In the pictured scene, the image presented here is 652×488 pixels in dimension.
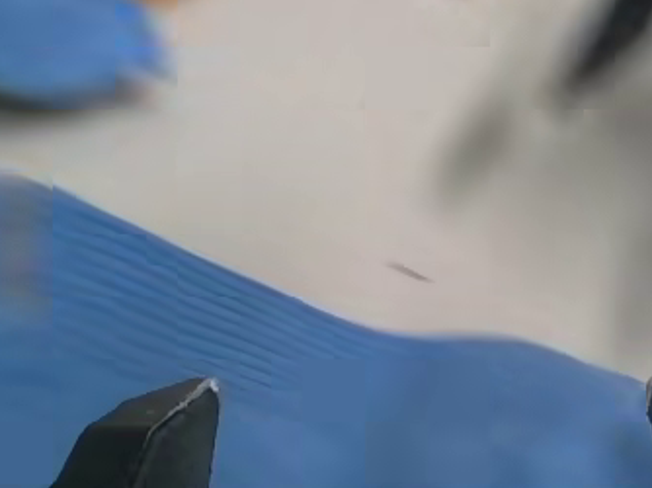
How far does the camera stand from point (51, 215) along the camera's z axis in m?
0.191

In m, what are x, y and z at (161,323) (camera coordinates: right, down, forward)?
(-0.038, 0.019, 0.182)

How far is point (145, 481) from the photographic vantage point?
71 millimetres

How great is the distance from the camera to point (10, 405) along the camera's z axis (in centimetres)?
15.9

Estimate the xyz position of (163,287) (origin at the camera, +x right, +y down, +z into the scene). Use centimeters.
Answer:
(-3.9, 1.1, 18.8)

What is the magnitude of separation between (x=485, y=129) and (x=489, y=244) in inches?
2.43

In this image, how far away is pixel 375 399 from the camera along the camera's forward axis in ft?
0.600

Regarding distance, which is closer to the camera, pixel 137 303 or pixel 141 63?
pixel 137 303

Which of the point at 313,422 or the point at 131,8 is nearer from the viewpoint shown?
the point at 313,422

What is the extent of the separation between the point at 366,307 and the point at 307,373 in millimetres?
32

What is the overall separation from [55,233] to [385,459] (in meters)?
0.094

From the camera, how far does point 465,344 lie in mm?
203

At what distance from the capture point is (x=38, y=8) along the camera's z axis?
22.0cm

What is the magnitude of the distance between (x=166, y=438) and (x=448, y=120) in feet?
0.729

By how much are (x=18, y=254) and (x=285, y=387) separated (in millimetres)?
68

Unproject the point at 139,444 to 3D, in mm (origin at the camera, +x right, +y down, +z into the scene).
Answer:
(-18, 19, 75)

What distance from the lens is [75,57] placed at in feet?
0.698

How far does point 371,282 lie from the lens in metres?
0.215

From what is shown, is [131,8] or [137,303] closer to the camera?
[137,303]

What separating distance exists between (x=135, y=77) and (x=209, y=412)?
0.166 meters

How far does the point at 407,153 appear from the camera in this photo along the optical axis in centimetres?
26.1
